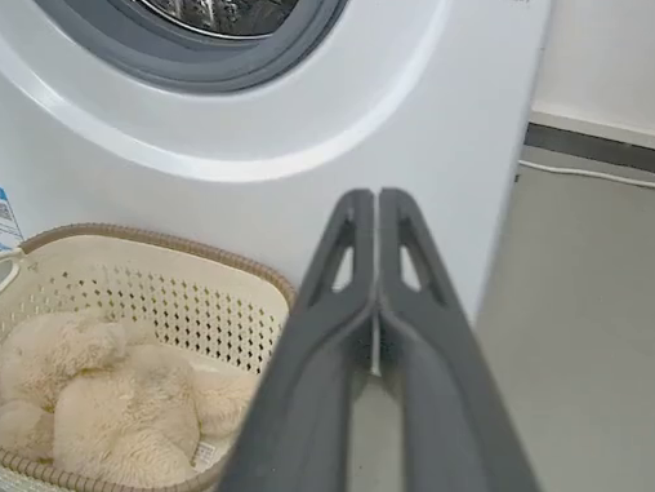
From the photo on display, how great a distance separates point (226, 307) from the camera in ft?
2.176

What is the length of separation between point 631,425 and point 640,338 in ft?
0.413

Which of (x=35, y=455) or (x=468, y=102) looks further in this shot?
(x=35, y=455)

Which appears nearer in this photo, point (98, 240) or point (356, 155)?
point (356, 155)

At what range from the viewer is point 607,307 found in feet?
2.598

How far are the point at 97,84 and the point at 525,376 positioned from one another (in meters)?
0.543

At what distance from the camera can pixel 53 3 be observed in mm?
545

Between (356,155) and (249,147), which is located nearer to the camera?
(356,155)

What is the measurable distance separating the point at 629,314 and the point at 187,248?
54.1 centimetres

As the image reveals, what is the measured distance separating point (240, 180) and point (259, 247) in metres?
0.078

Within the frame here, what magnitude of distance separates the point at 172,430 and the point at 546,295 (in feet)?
1.586

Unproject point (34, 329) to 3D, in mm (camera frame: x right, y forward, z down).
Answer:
(-267, 606, 75)

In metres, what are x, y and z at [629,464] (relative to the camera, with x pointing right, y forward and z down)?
(0.305, 0.647, 0.219)

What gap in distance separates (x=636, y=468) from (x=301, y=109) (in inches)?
19.19

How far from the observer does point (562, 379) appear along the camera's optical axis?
71.9 cm

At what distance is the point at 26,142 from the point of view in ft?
2.130

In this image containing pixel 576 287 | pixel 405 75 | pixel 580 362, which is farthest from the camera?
pixel 576 287

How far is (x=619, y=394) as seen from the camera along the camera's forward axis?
704mm

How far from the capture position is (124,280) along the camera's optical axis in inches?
27.05

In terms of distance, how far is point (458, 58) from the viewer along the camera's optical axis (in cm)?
41.0

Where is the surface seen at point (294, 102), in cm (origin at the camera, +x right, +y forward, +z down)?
(-2.7, 51.0, -11.7)

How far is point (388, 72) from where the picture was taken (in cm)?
45.7

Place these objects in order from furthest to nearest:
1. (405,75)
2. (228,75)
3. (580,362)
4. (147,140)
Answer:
1. (580,362)
2. (147,140)
3. (228,75)
4. (405,75)
